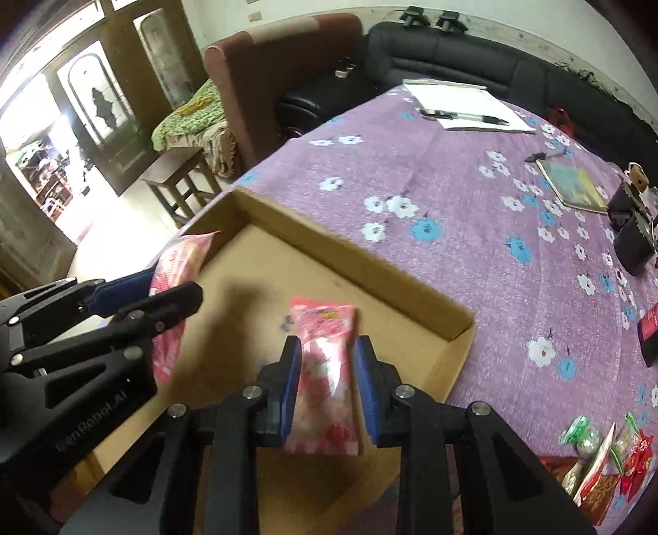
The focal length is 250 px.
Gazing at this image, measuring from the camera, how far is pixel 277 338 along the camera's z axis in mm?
162

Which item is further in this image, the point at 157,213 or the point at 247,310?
the point at 157,213

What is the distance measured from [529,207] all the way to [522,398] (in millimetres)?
188

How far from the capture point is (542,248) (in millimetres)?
167

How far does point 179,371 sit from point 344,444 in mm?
128

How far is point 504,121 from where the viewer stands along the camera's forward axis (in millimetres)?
273

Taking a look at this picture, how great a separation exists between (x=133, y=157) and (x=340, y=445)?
3.21m

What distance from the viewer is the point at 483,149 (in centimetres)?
24.7

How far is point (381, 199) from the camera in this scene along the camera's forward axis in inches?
8.32

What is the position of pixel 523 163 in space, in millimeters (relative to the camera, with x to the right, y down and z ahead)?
(255, -147, 229)

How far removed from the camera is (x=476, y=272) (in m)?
0.17

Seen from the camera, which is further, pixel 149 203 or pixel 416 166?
pixel 149 203

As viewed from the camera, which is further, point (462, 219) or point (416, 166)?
point (416, 166)

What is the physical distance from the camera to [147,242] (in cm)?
144.9

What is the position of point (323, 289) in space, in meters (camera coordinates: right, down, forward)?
(-0.003, 0.009, 0.176)

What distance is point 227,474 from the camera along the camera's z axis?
0.04 m

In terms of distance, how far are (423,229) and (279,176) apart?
15.2 centimetres

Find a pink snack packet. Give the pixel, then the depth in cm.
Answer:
(329, 370), 13.0 cm
